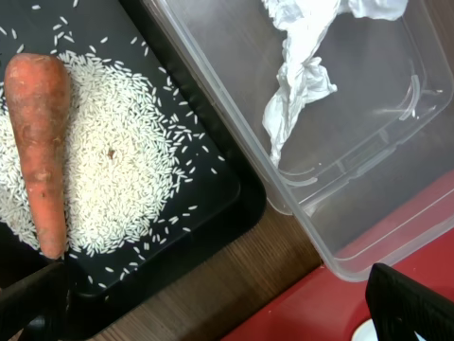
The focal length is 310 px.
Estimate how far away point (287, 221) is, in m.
0.272
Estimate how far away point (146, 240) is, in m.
0.253
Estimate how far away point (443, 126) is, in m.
0.275
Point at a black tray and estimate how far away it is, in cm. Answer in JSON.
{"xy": [230, 193], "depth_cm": 25.6}
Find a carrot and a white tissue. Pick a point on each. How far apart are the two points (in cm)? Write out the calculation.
Carrot: at (36, 79), depth: about 18.4 cm
White tissue: at (303, 17), depth: about 20.4 cm
Difference in the image plane: about 17.3 cm
Depth difference = 20.4 - 18.4 = 2.0 cm
Total distance = sqrt(difference in the image plane^2 + depth difference^2) = sqrt(17.3^2 + 2.0^2) = 17.4 cm
